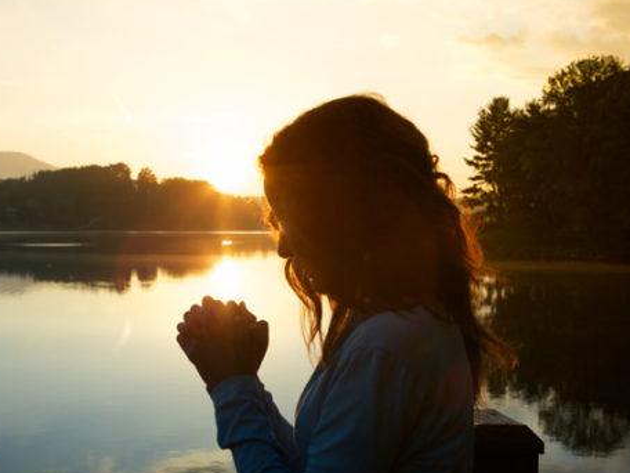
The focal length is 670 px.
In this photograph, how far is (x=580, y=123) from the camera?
41.3 meters

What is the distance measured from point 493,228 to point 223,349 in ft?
192

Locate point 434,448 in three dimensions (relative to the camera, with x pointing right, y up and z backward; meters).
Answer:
(0.18, -0.32, -1.00)

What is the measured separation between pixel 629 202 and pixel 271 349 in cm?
2426

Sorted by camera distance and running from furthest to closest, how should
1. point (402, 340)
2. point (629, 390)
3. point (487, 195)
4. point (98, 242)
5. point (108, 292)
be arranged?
point (98, 242)
point (487, 195)
point (108, 292)
point (629, 390)
point (402, 340)

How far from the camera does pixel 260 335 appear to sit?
117cm

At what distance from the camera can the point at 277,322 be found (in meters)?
21.5

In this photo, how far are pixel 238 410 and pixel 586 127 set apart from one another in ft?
140

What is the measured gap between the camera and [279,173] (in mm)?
1123

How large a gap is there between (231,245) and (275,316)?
55.4m

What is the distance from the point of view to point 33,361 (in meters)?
15.9

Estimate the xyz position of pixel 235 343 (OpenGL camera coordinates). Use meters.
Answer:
(-0.14, -0.19, -1.16)

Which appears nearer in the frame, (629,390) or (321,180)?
(321,180)

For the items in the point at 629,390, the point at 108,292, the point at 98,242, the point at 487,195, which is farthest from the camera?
the point at 98,242

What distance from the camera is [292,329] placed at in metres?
20.4

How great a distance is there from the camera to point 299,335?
19345 mm

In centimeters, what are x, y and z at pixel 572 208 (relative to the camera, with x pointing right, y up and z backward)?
(1462, 160, -3796)

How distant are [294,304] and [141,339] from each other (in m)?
8.40

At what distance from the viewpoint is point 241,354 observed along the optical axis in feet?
3.80

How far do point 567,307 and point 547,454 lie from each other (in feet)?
42.4

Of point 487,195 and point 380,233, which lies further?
point 487,195

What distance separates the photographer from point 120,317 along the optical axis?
22.4 metres

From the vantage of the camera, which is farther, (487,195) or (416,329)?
(487,195)
